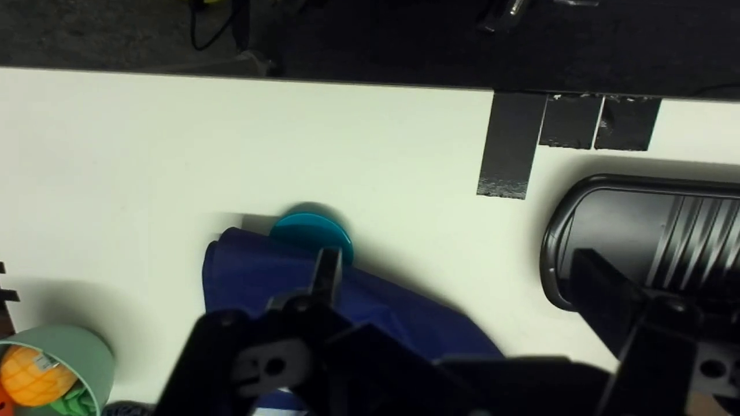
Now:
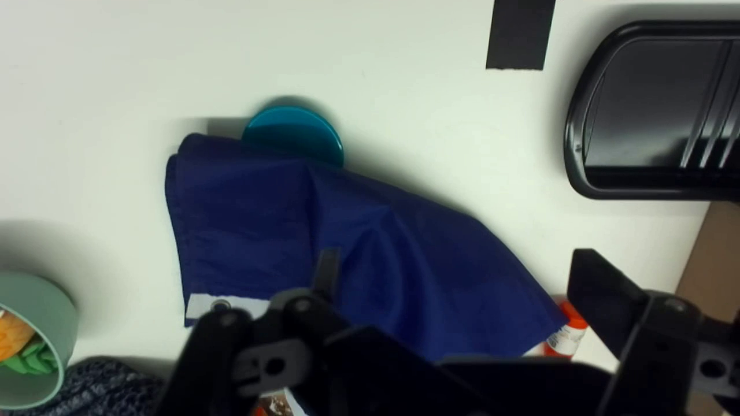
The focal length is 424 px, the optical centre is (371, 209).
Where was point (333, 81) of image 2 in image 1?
[349, 195]
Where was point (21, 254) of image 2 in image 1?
[74, 308]
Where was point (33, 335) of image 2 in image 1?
[76, 381]
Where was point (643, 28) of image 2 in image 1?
[609, 178]
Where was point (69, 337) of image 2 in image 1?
[107, 384]
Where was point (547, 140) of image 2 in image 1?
[528, 255]
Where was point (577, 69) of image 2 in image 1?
[553, 201]
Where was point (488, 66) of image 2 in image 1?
[478, 193]
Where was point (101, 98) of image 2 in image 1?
[158, 193]
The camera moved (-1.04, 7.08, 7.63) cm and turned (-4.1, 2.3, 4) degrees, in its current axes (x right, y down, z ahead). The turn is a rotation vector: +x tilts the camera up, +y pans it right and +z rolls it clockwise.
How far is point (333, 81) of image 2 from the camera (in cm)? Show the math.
Match in image 1: (349, 195)
Lens distortion: small
With the camera's turn undone = (349, 195) rotated by (4.1, -2.3, -4) degrees = (330, 167)
Shift in y = 167 - 81 = 86 px
Pixels from centre = 167 - 209 = -42 px
Depth = (focal length * move down - pixels from centre * move ahead) / shift = (424 * 7.08 - (-42) * 7.63) / 86 = (3001.92 - (-320.46)) / 86 = 3322.38 / 86 = 38.6 cm
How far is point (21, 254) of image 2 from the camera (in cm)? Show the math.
Match in image 1: (74, 308)
Lens distortion: small
With the camera's turn undone = (74, 308) rotated by (4.1, -2.3, -4) degrees = (60, 300)
Shift in y = 300 - 254 = 46 px
Pixels from centre = 300 - 209 = 91 px
Depth = (focal length * move down - pixels from centre * move ahead) / shift = (424 * 7.08 - 91 * 7.63) / 46 = (3001.92 - 694.33) / 46 = 2307.59 / 46 = 50.2 cm
